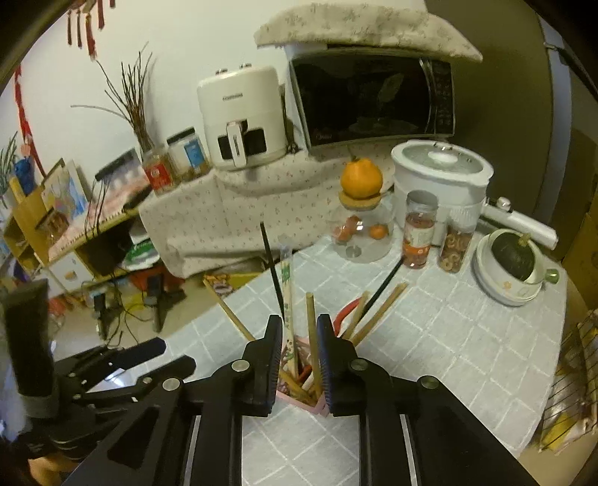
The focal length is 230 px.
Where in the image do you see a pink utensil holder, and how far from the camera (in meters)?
[303, 402], 0.224 meters

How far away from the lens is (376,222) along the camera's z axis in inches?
17.24

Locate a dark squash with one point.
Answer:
[512, 262]

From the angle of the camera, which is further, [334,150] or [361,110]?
[334,150]

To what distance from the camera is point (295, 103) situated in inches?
18.22

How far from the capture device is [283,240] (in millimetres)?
695

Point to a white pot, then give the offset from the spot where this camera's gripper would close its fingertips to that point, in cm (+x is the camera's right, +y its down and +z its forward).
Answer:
(441, 175), offset (24.9, -19.1, 20.4)

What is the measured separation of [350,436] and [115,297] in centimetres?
116.4

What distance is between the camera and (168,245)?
69.1cm

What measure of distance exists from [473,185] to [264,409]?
45.4cm

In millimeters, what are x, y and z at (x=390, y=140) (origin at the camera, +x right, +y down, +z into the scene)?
(252, -343, 543)

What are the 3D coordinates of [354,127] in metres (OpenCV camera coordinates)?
(0.133, -0.335, 0.490)

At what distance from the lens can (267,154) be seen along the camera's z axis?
1.902 feet

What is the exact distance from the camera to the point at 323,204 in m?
0.67

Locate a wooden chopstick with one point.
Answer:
[311,321]

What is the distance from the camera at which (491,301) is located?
1.055 feet

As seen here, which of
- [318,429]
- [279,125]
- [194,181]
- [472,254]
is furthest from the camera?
[194,181]

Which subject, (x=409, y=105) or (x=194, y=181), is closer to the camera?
(x=409, y=105)

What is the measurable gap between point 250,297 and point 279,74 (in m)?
0.63

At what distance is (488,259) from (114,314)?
141.8 centimetres

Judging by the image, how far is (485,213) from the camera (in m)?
0.37
